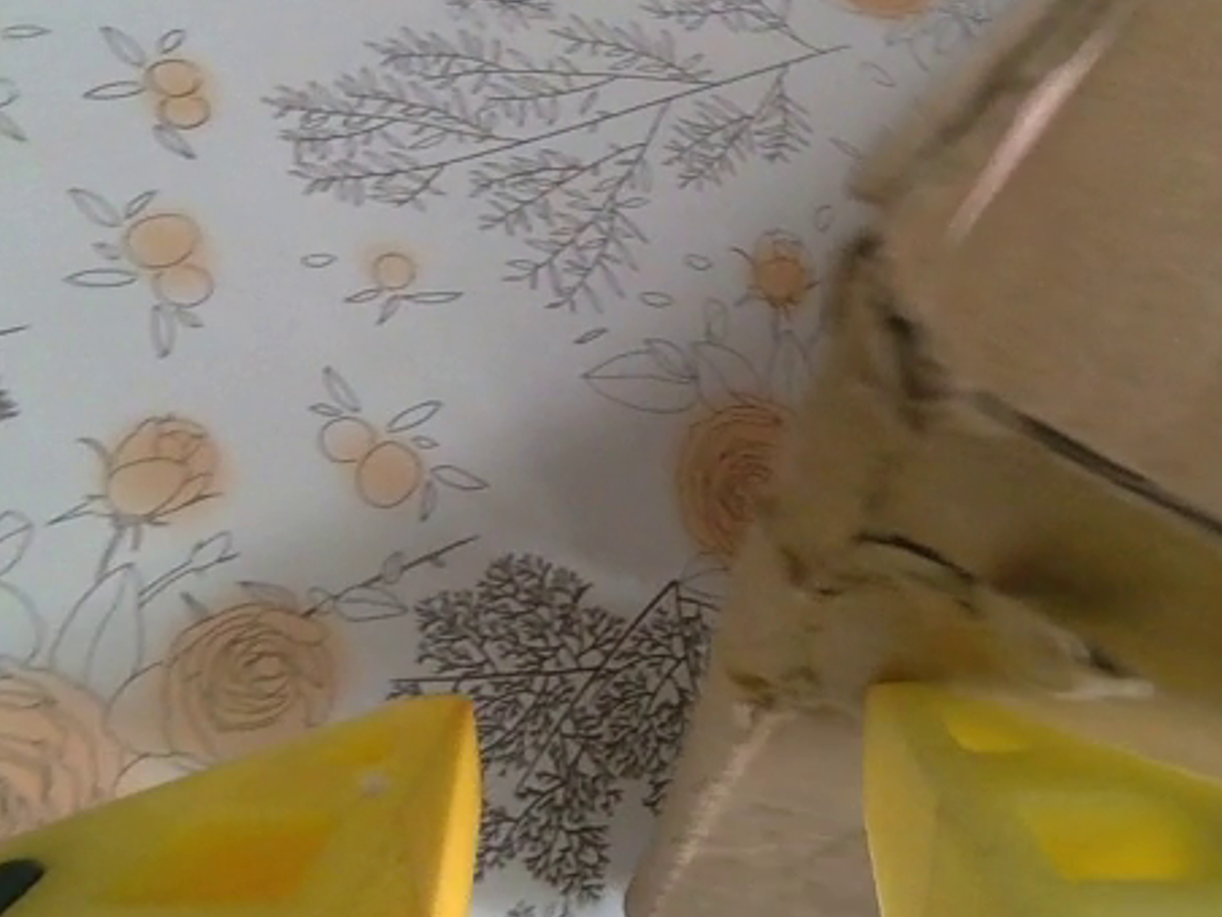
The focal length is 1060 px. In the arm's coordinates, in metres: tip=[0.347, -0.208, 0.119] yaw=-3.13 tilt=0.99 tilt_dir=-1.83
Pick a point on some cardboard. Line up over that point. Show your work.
Cardboard: at (1147, 463)
Spot straight below the gripper: (450, 821)
Error right in the picture: about 0.016 m
Error up in the picture: about 0.013 m
Picture right, in the arm's axes = (cos(yaw), sin(yaw)) = (cos(-3.13), sin(-3.13)) = (-1.000, -0.012)
Picture up, in the arm's axes = (-sin(yaw), cos(yaw)) = (0.012, -1.000)
Move = error right * picture right + error up * picture up = 0.016 * (-1.000, -0.012) + 0.013 * (0.012, -1.000) = (-0.016, -0.013) m
New position = tip + move = (0.347, -0.208) + (-0.016, -0.013) = (0.331, -0.221) m
Length of the move = sqrt((-0.016)^2 + (-0.013)^2) = 0.021 m
Already lined up (within 0.02 m)? 0.021 >= 0.02, so no
